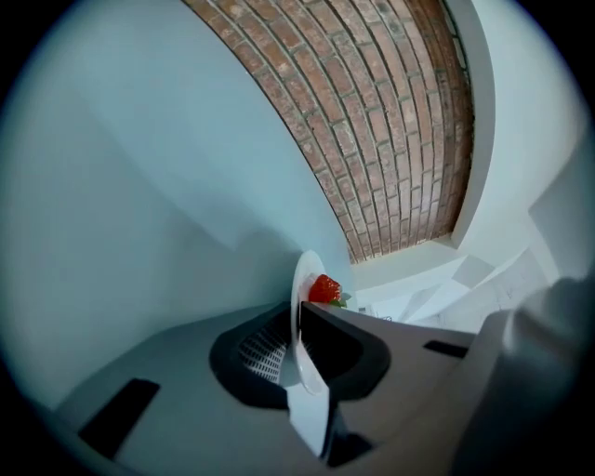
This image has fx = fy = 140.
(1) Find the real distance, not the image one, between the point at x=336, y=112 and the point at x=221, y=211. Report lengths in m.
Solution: around 0.435 m
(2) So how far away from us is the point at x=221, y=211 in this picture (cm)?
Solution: around 10.2 cm
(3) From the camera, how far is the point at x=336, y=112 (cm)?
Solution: around 32.0 cm
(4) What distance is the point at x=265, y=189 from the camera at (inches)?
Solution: around 6.6 in
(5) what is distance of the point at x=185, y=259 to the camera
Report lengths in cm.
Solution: around 6.9 cm
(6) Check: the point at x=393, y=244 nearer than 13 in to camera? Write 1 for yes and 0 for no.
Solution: 0
